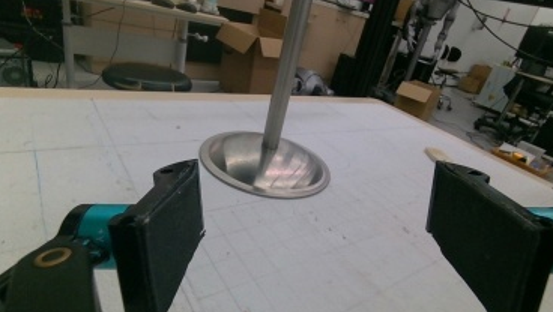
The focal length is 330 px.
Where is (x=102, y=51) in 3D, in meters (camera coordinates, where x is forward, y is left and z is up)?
(1.825, 0.955, 0.574)

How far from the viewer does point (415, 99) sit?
2.827 meters

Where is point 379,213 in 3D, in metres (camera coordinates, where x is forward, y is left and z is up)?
(0.329, -0.105, -0.059)

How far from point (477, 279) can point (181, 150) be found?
319 millimetres

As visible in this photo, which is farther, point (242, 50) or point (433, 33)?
point (433, 33)

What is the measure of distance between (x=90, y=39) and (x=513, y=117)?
3.867 metres

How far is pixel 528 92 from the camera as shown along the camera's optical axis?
128.72 inches

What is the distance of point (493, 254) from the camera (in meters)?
0.072

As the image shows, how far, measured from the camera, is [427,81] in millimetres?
3551

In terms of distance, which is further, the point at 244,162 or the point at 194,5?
the point at 194,5

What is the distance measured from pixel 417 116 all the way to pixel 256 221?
2.911 metres

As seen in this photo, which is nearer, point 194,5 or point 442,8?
point 194,5

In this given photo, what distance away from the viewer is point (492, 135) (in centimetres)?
325.0

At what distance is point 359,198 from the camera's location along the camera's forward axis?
1.140 ft

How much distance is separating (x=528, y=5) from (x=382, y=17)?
1.813 ft

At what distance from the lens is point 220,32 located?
247.8 cm

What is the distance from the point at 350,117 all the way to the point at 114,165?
0.427 m

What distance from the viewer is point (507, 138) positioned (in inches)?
126.55

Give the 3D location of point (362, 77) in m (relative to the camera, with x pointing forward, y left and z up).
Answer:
(1.535, -0.408, 0.370)

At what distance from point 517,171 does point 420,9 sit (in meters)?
3.280

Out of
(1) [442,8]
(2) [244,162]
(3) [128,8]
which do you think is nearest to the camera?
(2) [244,162]

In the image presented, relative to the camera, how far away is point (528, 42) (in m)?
3.071

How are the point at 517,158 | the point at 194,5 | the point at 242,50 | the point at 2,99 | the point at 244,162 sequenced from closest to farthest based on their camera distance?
the point at 244,162 < the point at 2,99 < the point at 194,5 < the point at 242,50 < the point at 517,158
